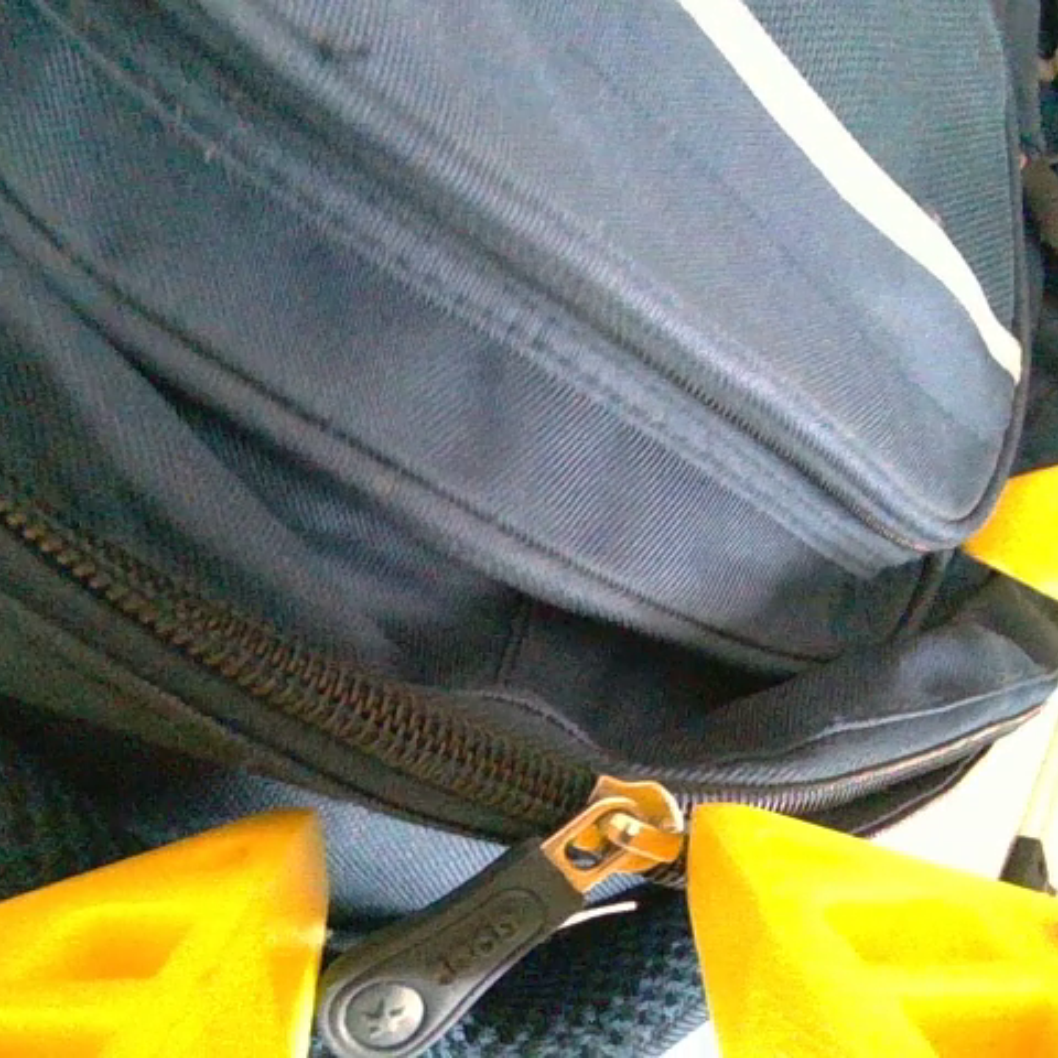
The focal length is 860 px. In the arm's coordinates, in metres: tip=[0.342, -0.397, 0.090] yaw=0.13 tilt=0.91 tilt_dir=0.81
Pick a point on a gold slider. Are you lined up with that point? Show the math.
Gold slider: at (629, 834)
Where the gripper would land if lowered vertically: (509, 844)
Gap right in the picture ≈ 0.008 m
Gap up in the picture ≈ 0.002 m
Picture right, in the arm's axes = (cos(yaw), sin(yaw)) = (cos(0.13), sin(0.13)) = (0.992, 0.130)
Picture up, in the arm's axes = (-sin(yaw), cos(yaw)) = (-0.130, 0.992)
Move = gap right · picture right + gap up · picture up = 0.008 · (0.992, 0.130) + 0.002 · (-0.130, 0.992) = (0.008, 0.003) m
New position = tip + move = (0.342, -0.397) + (0.008, 0.003) = (0.350, -0.394) m
Distance to move = √(0.008² + 0.003²) = 0.009 m
Lined up (within 0.02 m)? 0.009 < 0.02, so yes
